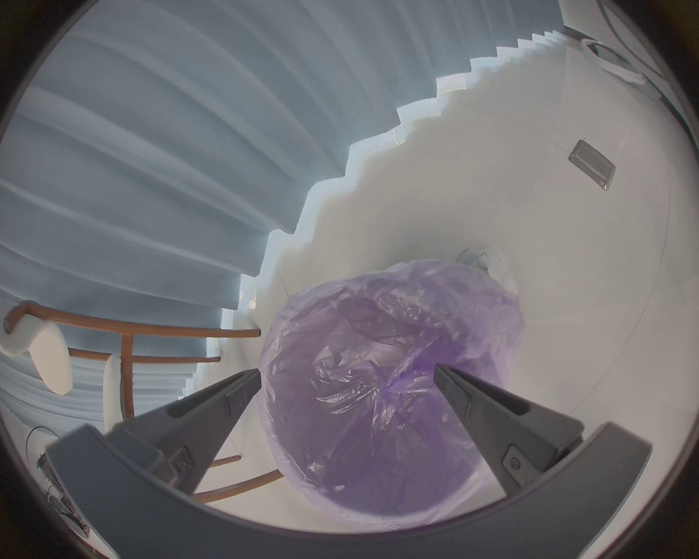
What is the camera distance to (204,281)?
52.6 cm

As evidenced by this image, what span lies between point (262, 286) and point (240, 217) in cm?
24.8

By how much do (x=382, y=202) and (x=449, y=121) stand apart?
328mm

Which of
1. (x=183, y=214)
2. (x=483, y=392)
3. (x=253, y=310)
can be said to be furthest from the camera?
(x=253, y=310)

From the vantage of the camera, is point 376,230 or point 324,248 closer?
point 376,230

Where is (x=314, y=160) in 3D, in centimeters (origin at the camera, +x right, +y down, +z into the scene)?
(-9.3, -32.2, 45.3)

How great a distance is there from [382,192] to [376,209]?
5.3 centimetres

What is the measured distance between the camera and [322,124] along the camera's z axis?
39.4cm

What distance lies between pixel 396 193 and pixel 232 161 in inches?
15.76

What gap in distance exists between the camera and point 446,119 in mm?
402

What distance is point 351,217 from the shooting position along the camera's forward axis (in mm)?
493

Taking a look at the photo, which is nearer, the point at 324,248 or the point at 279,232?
the point at 324,248

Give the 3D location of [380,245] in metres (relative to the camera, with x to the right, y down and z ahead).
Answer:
(0.074, -0.079, 0.429)

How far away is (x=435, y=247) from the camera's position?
36.3cm

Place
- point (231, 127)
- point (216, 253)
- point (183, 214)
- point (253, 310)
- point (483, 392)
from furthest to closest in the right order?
point (253, 310) > point (216, 253) > point (183, 214) > point (231, 127) > point (483, 392)

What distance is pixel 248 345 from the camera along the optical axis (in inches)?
23.74

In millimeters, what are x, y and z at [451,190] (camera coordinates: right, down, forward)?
(230, -199, 366)

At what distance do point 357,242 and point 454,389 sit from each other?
0.42 m

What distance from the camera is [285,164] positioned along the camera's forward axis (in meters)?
0.46

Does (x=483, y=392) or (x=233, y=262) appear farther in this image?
(x=233, y=262)

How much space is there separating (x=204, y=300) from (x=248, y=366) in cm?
27.2

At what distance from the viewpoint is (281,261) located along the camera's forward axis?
601mm

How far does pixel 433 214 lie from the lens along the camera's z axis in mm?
379
